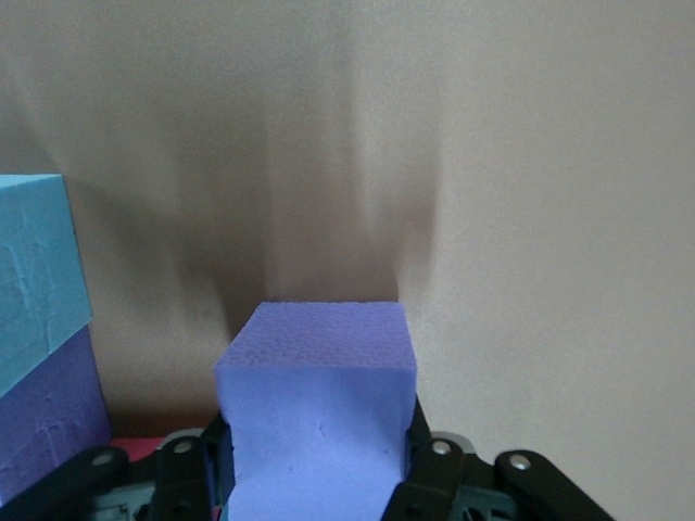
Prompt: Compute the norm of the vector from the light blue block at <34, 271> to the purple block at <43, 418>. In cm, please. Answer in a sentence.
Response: Between the light blue block at <34, 271> and the purple block at <43, 418>, the distance is 5.2 centimetres.

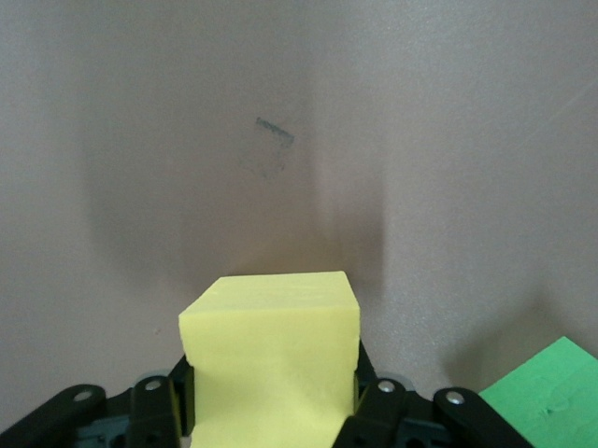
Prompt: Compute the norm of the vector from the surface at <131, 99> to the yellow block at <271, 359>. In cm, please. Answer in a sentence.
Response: Between the surface at <131, 99> and the yellow block at <271, 359>, the distance is 13.9 centimetres.

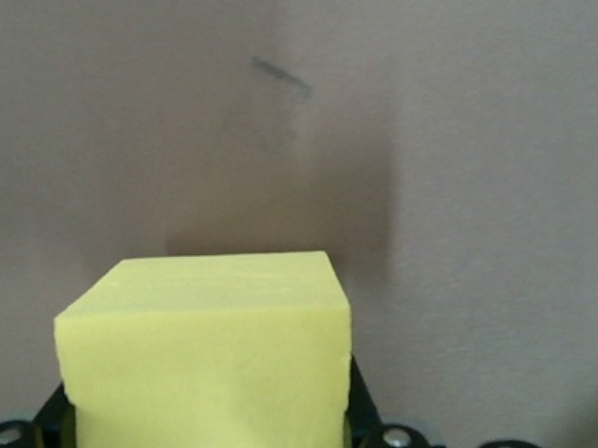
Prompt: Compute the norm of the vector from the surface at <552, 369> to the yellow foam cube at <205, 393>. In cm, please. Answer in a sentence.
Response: Between the surface at <552, 369> and the yellow foam cube at <205, 393>, the distance is 11.8 centimetres.

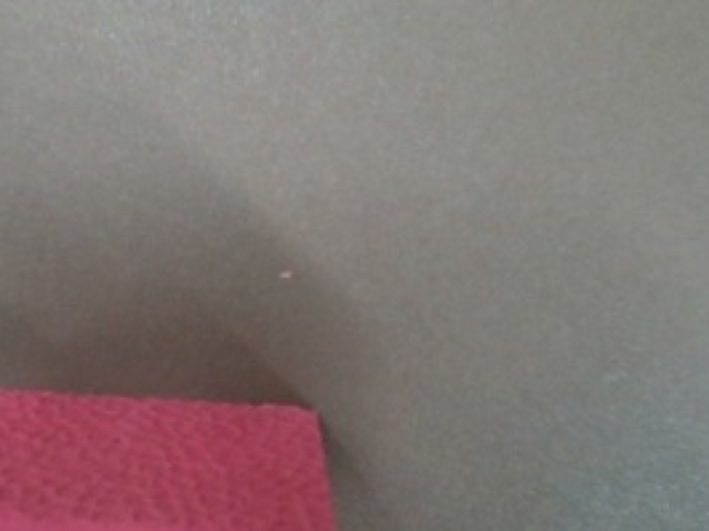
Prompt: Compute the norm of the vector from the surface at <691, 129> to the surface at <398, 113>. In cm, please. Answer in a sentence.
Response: Between the surface at <691, 129> and the surface at <398, 113>, the distance is 4.8 centimetres.

